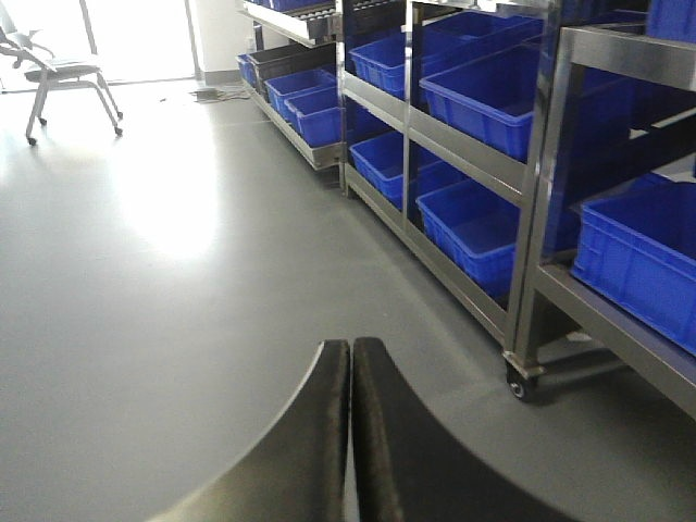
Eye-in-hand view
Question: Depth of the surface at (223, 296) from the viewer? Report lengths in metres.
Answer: Around 1.844 m.

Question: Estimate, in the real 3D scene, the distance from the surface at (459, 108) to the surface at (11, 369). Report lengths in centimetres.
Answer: 143.8 cm or so.

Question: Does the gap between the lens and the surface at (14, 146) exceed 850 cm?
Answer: Nope

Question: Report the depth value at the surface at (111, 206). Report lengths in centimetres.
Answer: Depth: 256.7 cm.

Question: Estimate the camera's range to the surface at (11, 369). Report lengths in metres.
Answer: That's 1.539 m.

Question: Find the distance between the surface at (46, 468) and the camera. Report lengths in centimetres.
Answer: The depth is 122.4 cm.

